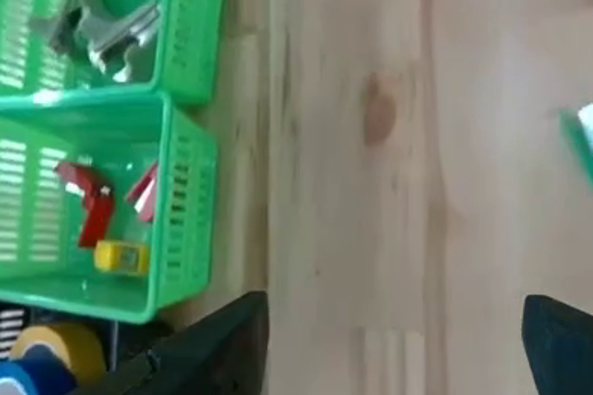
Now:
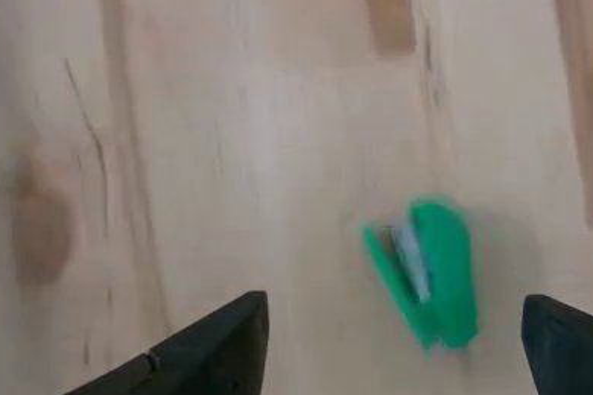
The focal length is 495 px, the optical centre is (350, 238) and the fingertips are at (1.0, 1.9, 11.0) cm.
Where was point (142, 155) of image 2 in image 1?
[434, 73]
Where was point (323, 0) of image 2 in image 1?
out of view
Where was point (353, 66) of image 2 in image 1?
[572, 12]
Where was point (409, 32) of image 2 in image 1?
out of view
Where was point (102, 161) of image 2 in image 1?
[413, 78]
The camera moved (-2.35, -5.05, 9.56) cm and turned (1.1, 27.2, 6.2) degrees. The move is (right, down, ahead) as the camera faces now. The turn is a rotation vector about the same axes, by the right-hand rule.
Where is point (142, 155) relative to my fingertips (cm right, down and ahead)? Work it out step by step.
Match in image 1: (434, 73)
Lens distortion: small
Without the rotation = (434, 73) rotated by (-1.1, -27.2, -6.2) degrees = (175, 82)
Parallax in y = 82 - 155 = -73 px
Pixels from centre = 82 - 238 = -156 px
Depth = (focal length × move down - pixels from centre × move ahead) / parallax = (495 × (-5.05) - (-156) × 9.56) / (-73) = (-2499.75 - (-1491.36)) / (-73) = -1008.39 / (-73) = 13.8 cm
Right of the camera = (x - centre x) × depth / focal length = (142 - 350) × 13.8 / 495 = -5.8 cm
Down from the camera = (y - centre y) × depth / focal length = (155 - 238) × 13.8 / 495 = -2.3 cm
Offset = (right, down, depth) - fingertips = (-5.8, -2.3, 13.8) - (1.0, 1.9, 11.0) = (-6.8, -4.2, 2.8) cm
Between the fingers? no
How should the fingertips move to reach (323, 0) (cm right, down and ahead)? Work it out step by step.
Match in image 1: out of view, so can't triangulate
Depth by eye ≈ 14.3 cm
Right of the camera = (x - centre x) × depth / focal length = (323 - 350) × 14.3 / 495 = -0.8 cm
Down from the camera = (y - centre y) × depth / focal length = (0 - 238) × 14.3 / 495 = -6.9 cm
Offset = (right, down, depth) - fingertips = (-0.8, -6.9, 14.3) - (1.0, 1.9, 11.0) = (-1.8, -8.8, 3.3) cm
Between the fingers? no
